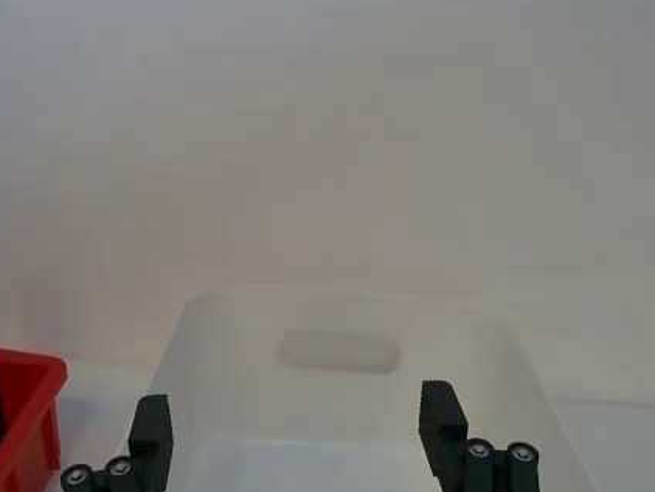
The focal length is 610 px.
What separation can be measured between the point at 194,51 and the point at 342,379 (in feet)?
0.769

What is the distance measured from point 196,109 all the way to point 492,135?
196 mm

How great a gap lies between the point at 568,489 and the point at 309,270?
228 millimetres

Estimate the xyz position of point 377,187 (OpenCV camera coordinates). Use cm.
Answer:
(3.4, -4.1, 42.3)

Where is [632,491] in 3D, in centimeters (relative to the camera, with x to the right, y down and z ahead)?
(19.9, 16.0, 42.1)

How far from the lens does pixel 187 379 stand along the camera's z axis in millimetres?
363

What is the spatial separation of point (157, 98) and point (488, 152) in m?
0.223

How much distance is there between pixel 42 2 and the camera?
37.2 centimetres

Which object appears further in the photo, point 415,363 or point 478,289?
point 478,289

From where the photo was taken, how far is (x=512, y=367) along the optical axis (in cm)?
35.3

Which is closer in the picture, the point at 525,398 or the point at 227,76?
the point at 525,398

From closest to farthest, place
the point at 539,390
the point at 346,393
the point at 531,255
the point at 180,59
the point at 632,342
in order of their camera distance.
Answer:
1. the point at 539,390
2. the point at 180,59
3. the point at 346,393
4. the point at 531,255
5. the point at 632,342

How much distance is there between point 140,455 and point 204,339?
0.234 meters

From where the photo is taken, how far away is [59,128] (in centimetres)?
40.9

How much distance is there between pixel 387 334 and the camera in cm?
39.5

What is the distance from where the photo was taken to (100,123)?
0.407 metres

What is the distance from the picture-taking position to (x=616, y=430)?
0.472m

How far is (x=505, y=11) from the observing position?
0.371 metres

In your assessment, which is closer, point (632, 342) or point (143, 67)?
point (143, 67)

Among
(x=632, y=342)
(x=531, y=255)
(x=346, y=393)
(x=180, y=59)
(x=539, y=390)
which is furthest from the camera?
(x=632, y=342)

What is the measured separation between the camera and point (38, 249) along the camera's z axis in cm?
45.2

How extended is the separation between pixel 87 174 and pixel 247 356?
0.567ft

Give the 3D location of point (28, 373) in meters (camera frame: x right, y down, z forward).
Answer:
(-0.187, 0.080, 0.373)
